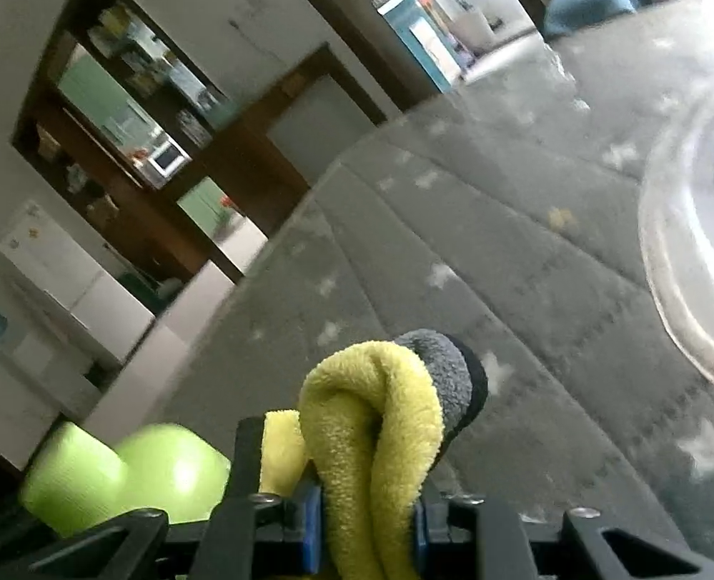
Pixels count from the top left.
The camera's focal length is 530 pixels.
> Give me the depth of the point at 329,25.
7.2 feet.
> what's the real distance the point at 306,152 to the point at 36,146
I get 8.6 feet.
> How far back from the point at 299,75 is the point at 36,146 along the optical axis?
Just about 5.2 feet.
